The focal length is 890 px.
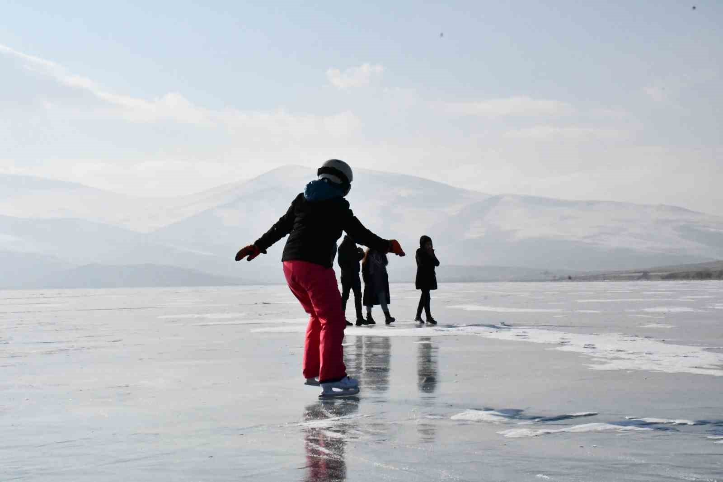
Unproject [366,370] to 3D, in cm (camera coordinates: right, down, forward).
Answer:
(5, 131, 903)

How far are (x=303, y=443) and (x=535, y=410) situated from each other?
6.14 feet

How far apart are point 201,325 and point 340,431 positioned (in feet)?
39.9

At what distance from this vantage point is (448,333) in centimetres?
1401

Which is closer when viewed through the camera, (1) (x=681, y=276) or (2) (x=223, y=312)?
(2) (x=223, y=312)

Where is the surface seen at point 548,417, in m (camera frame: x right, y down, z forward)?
(1.23, 1.15, 5.82)

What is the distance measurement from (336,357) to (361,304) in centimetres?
1148

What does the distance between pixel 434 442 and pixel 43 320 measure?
17680mm

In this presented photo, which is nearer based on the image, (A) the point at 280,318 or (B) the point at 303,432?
(B) the point at 303,432

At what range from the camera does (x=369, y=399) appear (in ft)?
22.7

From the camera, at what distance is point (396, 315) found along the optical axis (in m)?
20.7

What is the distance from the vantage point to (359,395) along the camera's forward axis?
7113 mm

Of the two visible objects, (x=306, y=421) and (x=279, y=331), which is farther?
(x=279, y=331)

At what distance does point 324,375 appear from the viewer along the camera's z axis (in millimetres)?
7078

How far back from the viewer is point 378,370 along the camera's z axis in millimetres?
8969

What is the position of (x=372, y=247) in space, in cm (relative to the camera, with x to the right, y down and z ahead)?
(9, 5, 723)

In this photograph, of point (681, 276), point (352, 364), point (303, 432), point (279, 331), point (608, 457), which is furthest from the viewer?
point (681, 276)

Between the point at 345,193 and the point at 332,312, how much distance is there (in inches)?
43.3

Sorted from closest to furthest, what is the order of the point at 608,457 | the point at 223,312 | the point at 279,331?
the point at 608,457
the point at 279,331
the point at 223,312

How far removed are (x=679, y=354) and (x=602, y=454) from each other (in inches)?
229

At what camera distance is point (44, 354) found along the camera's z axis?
11336 millimetres

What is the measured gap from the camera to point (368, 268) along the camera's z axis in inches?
707

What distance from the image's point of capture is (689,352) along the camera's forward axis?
1010 centimetres
